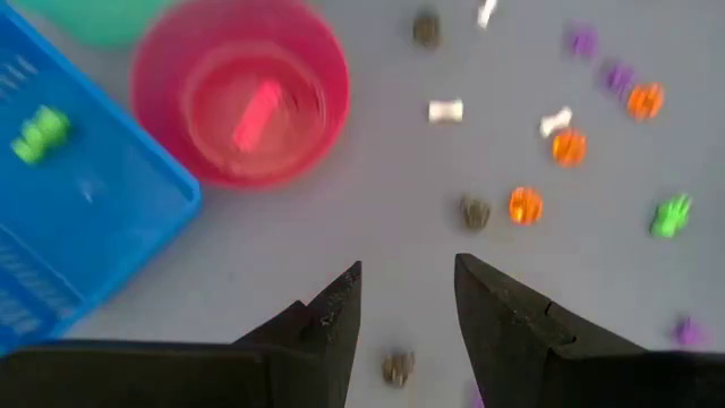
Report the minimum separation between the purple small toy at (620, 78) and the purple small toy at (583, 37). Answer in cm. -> Approx. 1.8 centimeters
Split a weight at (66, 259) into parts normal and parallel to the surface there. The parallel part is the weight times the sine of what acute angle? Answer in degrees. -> Approx. 1 degree
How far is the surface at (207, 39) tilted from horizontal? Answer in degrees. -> Approx. 68 degrees
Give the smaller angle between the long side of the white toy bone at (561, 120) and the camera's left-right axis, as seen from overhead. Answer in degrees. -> Approx. 29 degrees
